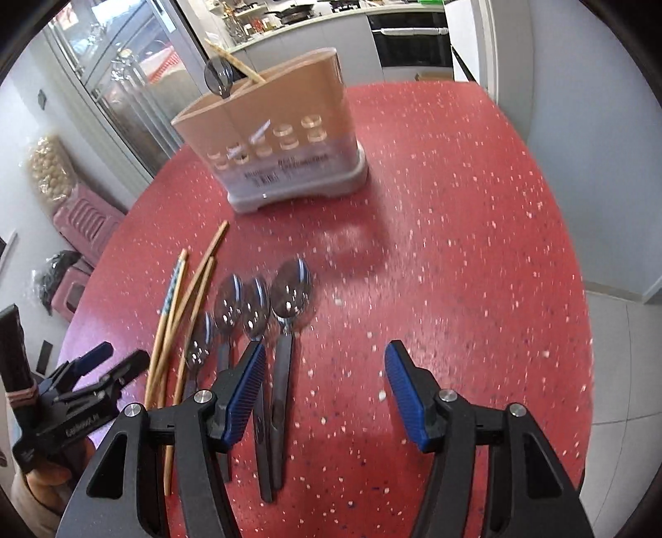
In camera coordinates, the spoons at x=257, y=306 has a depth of 7.2 inches.
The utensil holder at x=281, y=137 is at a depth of 7.2 inches.
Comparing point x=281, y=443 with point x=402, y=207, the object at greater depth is point x=402, y=207.
